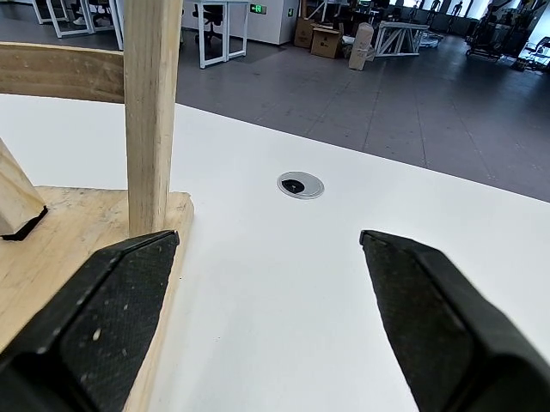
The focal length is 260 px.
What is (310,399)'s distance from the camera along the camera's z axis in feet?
0.521

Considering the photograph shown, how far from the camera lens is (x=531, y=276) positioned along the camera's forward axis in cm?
25.0

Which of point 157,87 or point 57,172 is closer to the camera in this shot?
point 157,87

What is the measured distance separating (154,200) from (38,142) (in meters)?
0.304

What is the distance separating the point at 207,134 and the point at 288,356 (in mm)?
336

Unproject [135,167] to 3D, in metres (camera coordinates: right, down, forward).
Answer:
(-0.080, -0.032, 0.155)

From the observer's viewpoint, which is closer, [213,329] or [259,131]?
[213,329]

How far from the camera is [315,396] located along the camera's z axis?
0.160 metres

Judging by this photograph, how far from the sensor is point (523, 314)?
0.714 feet

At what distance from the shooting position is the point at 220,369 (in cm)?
16.7

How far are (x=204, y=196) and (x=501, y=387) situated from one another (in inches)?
10.90

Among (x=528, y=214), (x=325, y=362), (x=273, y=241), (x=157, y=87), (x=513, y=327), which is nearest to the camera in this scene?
(x=513, y=327)

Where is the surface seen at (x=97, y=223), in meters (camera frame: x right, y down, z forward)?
(-0.139, 0.001, 0.210)

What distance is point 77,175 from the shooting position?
0.973 ft

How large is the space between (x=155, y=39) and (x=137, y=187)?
7.9 cm

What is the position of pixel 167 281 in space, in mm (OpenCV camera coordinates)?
(-37, 21, 92)

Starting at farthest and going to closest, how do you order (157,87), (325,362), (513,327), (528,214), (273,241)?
(528,214)
(273,241)
(325,362)
(157,87)
(513,327)

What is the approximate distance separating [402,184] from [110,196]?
33.8 cm

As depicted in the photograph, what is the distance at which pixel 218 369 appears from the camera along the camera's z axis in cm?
16.7

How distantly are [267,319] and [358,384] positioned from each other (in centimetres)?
7.2

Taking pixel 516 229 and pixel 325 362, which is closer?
pixel 325 362

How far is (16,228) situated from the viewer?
186 mm

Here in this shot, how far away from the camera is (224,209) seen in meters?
0.277
